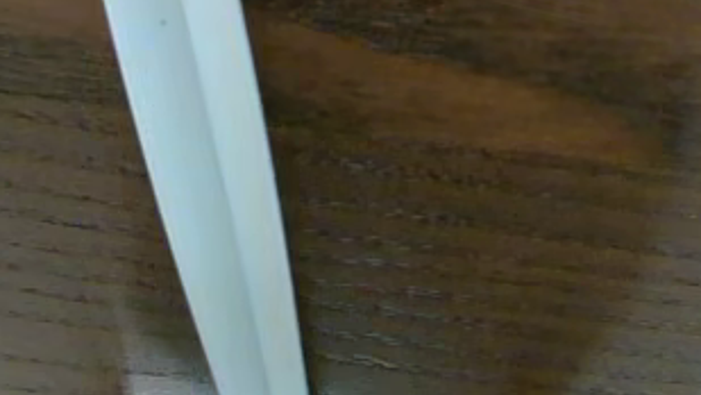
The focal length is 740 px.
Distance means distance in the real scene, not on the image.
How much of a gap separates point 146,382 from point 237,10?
0.045 metres

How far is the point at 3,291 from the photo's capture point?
0.080 m

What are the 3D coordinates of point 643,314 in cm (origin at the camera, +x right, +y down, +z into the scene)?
(3.2, 1.3, 8.2)

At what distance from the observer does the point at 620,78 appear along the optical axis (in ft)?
0.235

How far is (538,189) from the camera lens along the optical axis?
0.076 meters

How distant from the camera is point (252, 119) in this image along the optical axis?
0.071 m

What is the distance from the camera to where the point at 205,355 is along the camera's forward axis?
0.274 feet

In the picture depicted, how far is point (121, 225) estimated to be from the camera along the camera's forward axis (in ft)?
0.252

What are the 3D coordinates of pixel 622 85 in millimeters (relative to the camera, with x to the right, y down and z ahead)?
(25, -10, 72)

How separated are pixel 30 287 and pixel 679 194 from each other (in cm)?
7.0

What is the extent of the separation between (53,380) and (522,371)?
0.055 meters

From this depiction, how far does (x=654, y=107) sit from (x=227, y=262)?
4.5 centimetres

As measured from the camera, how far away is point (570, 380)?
0.280 ft

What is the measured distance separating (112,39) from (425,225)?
1.42 inches

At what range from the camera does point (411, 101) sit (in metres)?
0.072

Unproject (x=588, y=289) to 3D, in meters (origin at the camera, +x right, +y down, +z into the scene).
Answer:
(0.026, 0.010, 0.081)

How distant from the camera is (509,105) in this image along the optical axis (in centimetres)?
7.3

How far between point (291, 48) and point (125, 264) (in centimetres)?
3.0
